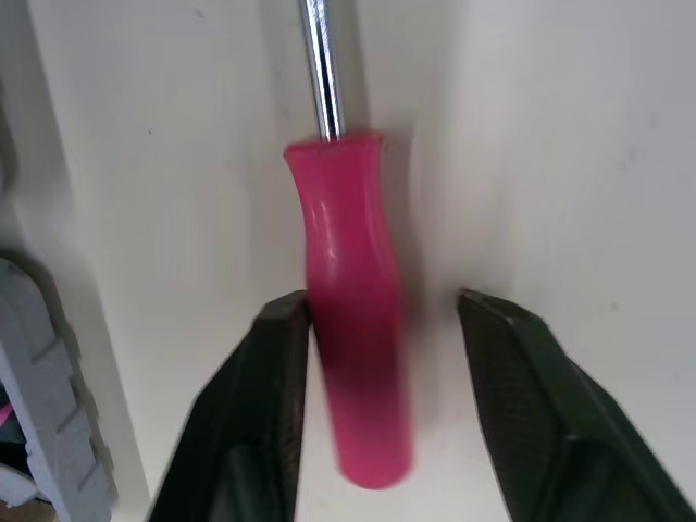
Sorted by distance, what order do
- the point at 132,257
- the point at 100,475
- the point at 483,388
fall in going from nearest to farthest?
the point at 483,388 < the point at 132,257 < the point at 100,475

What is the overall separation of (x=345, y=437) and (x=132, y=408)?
7.1cm

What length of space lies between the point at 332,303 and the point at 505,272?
0.139ft

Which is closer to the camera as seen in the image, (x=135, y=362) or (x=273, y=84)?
(x=273, y=84)

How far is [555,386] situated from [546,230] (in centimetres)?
4.4

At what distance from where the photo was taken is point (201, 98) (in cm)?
9.2

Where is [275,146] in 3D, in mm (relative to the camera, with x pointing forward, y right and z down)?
(94, -16, -26)

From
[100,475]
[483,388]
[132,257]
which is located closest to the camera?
[483,388]

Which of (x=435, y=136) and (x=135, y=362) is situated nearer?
(x=435, y=136)

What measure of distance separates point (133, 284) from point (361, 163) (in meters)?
0.072

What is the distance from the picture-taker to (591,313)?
0.336 ft

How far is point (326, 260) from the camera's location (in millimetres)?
85

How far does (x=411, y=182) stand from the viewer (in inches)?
3.75

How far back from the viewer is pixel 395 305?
90 mm

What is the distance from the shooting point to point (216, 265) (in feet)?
0.355

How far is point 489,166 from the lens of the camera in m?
0.092

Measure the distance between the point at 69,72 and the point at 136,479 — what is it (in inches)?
4.97

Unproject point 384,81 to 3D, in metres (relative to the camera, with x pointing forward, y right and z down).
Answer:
(0.087, 0.007, -0.037)

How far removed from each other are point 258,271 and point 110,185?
4.0 cm

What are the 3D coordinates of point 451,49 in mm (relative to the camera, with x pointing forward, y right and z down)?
(84, 20, -42)

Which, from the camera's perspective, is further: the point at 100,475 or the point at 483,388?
the point at 100,475

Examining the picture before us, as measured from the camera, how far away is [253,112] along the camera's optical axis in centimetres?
9.1

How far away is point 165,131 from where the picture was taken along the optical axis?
0.095 meters
